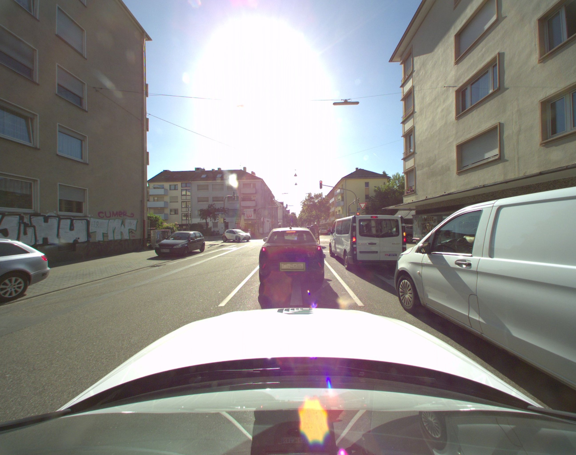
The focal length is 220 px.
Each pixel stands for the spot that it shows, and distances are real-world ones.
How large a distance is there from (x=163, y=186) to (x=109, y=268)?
153 ft

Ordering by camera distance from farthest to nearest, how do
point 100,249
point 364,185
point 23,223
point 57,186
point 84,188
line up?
1. point 364,185
2. point 100,249
3. point 84,188
4. point 57,186
5. point 23,223

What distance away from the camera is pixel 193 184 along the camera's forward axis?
48.5 meters

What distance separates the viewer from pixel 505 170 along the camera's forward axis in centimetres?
844

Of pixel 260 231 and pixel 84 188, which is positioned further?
pixel 260 231

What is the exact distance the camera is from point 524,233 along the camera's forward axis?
2027 millimetres

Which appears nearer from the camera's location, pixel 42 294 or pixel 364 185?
pixel 42 294

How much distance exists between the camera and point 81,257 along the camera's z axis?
11.1m

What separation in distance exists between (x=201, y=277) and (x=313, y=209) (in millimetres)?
53692

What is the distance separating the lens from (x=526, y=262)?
1.95 meters

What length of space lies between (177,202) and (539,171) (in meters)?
53.9

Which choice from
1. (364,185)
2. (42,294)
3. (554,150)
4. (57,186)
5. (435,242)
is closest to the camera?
(435,242)

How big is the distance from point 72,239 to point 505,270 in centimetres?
1530

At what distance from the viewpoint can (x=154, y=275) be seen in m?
7.48

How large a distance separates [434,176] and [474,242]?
1238 centimetres

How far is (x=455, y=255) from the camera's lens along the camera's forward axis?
2793 mm

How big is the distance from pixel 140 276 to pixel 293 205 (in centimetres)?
3446

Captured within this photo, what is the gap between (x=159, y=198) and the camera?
48.9 meters

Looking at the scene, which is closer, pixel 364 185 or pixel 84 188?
pixel 84 188

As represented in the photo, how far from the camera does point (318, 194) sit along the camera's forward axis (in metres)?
57.8

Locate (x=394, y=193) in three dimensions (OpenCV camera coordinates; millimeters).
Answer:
(19441, -6132, 41046)

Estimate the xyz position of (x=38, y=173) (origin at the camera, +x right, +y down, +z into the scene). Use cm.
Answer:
(-1082, -222, 919)

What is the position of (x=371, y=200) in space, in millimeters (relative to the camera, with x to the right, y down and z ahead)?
(16193, -5200, 43694)
